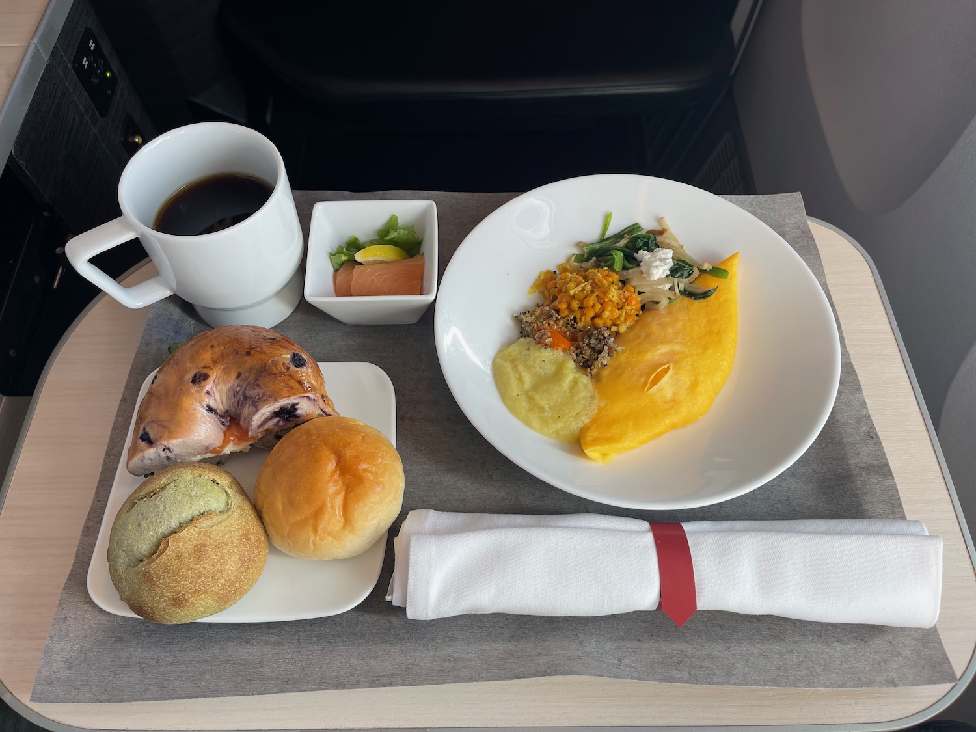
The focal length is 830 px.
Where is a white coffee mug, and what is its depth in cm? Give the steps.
Location: (206, 259)
Opposite edges: (120, 185), (300, 280)
Span in the image = sqrt((300 - 120)^2 + (280 - 185)^2) = 204 px
True span ≈ 10.1 cm
Depth = focal length * true span / span in the image = 830 * 10.1 / 204 = 41.1 cm
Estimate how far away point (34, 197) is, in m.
0.606
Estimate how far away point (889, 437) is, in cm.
44.2
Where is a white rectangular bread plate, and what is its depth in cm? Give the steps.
Location: (281, 569)
Opposite edges: (126, 616), (395, 434)
Span in the image = sqrt((395 - 126)^2 + (616 - 434)^2) = 325 px
True span ≈ 14.6 cm
Depth = focal length * true span / span in the image = 830 * 14.6 / 325 = 37.3 cm
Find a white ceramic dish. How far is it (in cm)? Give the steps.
Location: (757, 380)
Opposite edges: (446, 271), (829, 406)
Span in the image = sqrt((829 - 446)^2 + (406 - 271)^2) = 406 px
True span ≈ 21.2 cm
Depth = focal length * true span / span in the image = 830 * 21.2 / 406 = 43.3 cm
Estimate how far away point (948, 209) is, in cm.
59.8
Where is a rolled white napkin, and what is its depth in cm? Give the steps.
Location: (632, 573)
Opposite edges: (394, 565), (941, 573)
Span in the image = sqrt((941 - 394)^2 + (573 - 565)^2) = 547 px
True span ≈ 24.3 cm
Depth = focal length * true span / span in the image = 830 * 24.3 / 547 = 36.9 cm
